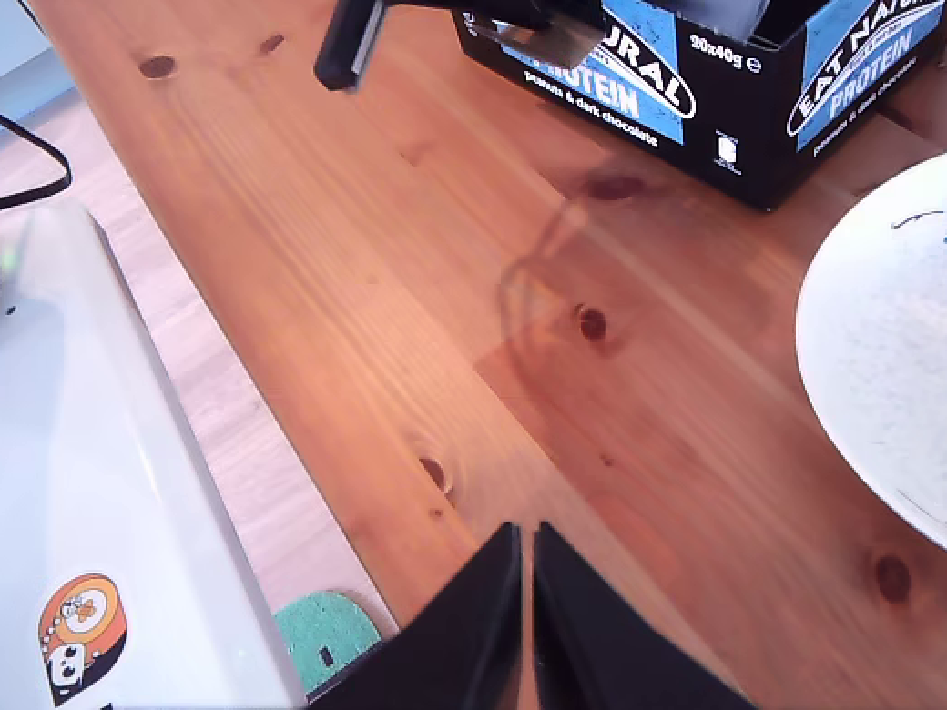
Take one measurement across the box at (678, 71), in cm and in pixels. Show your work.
True span ~ 22.0 cm
Edge pixels: (498, 71), (916, 71)
Span in pixels = 916 - 498 = 418 px
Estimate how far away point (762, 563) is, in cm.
30.0
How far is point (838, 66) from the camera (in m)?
0.348
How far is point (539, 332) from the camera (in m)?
0.379
